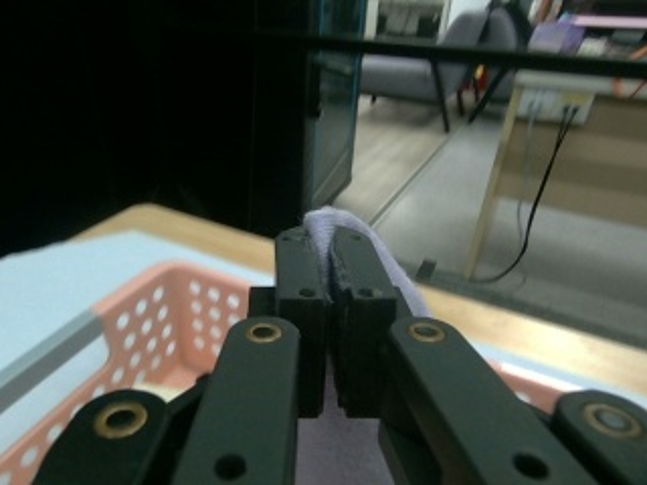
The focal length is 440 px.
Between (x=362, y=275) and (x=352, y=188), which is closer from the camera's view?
(x=362, y=275)

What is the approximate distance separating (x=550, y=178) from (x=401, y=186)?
1.042m

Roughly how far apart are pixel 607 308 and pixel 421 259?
62.4 cm

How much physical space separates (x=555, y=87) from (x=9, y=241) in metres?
1.520

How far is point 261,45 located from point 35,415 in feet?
3.718

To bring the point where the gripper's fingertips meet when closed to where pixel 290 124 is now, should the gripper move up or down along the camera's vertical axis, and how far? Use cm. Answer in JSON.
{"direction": "up", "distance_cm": 38.9}

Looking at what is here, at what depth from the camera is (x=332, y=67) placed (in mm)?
1538

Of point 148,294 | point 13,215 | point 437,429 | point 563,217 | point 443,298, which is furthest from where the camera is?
point 563,217

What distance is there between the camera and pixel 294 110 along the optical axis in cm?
140.1

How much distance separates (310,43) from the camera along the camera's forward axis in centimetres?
112.2

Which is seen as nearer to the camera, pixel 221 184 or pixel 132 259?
pixel 132 259

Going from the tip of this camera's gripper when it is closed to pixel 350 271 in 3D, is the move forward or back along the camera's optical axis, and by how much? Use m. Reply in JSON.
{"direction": "back", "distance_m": 0.026}

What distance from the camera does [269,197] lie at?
4.947ft

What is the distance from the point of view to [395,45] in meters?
1.036

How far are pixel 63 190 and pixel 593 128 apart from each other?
1.484 metres

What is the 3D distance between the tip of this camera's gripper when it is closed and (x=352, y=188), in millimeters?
2220

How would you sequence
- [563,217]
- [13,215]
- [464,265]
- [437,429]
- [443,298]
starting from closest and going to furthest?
[437,429] → [443,298] → [13,215] → [464,265] → [563,217]

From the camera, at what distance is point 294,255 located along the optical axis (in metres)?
0.095

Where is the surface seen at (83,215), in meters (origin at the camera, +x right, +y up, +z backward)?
(-0.743, 0.085, -1.299)

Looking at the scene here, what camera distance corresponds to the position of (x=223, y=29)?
1167 millimetres

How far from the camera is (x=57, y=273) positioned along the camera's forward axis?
0.415 meters

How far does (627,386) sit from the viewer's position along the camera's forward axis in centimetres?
34.9

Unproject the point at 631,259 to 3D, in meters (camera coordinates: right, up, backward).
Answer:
(1.215, -0.068, -1.845)

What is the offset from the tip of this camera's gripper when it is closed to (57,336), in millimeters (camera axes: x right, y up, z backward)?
(-139, -43, -108)

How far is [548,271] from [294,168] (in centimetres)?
104.9

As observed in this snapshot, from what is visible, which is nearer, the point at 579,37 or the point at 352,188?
the point at 579,37

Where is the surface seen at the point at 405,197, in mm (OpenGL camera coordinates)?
(404, 228, -2243)
